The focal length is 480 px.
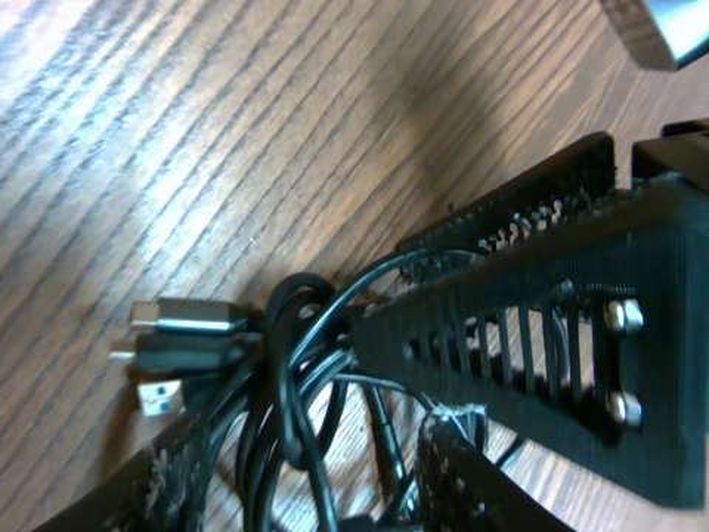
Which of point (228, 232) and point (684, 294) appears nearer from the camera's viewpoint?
point (684, 294)

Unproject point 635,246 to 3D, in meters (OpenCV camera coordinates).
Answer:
(0.050, -0.004, 0.089)

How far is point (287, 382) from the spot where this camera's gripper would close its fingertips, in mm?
41

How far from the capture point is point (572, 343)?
105 mm

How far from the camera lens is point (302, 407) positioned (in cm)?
13.5

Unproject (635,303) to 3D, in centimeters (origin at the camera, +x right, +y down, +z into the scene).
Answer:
(5.2, 0.7, 9.3)

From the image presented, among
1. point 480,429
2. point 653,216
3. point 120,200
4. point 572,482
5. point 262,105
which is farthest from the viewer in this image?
point 572,482

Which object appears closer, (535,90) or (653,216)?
(653,216)

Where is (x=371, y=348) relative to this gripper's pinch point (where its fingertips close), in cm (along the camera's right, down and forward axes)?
(1.2, -1.2, 3.5)

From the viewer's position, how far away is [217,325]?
141 mm

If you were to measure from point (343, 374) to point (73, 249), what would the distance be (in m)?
0.089

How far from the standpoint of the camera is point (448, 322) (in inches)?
4.58

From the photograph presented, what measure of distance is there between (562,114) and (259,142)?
6.02 inches

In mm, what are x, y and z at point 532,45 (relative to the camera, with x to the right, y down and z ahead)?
(79, -99, 220)

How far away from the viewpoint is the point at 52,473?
0.421 feet

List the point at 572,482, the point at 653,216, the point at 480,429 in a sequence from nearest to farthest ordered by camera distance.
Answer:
the point at 653,216
the point at 480,429
the point at 572,482

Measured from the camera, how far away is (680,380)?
93mm

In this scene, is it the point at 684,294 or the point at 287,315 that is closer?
the point at 684,294

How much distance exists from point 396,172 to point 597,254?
102 millimetres

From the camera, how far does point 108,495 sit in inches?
2.31

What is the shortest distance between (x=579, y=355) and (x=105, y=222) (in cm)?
12.7

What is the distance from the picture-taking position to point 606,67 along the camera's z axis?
248 mm

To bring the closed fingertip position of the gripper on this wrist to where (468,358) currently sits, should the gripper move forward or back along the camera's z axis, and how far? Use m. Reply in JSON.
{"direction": "forward", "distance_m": 0.024}

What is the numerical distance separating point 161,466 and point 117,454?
8.6cm

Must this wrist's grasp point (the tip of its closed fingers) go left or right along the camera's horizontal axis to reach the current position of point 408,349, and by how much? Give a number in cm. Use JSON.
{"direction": "right", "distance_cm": 2.2}

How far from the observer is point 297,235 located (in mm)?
164
